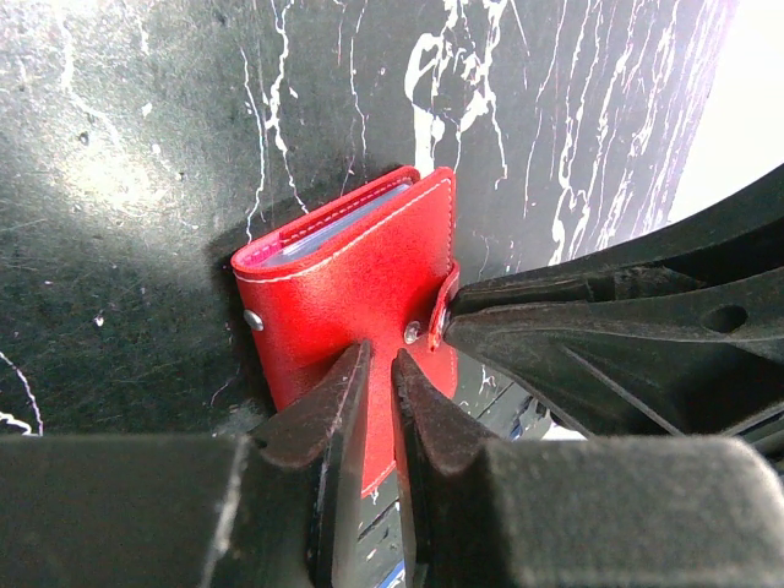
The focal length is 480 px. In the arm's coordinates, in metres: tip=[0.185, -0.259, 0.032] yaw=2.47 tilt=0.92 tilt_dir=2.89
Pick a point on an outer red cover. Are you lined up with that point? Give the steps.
Outer red cover: pixel (374, 281)
Going straight down, the gripper lands at: (371, 355)
Gap right in the image ≈ 0.002 m
Gap up in the image ≈ 0.027 m
Image right, in the arm's axes = (cos(yaw), sin(yaw)) = (cos(2.47), sin(2.47)) = (-0.783, 0.622)
Image up, in the arm's axes = (-sin(yaw), cos(yaw)) = (-0.622, -0.783)
Move = gap right × image right + gap up × image up = 0.002 × (-0.783, 0.622) + 0.027 × (-0.622, -0.783) = (-0.018, -0.020) m
Goal = tip + move = (0.185, -0.259) + (-0.018, -0.020) = (0.167, -0.279) m
Length of the move = √((-0.018)² + (-0.020)²) = 0.027 m
Lined up (within 0.02 m)? 0.027 ≥ 0.02, so no
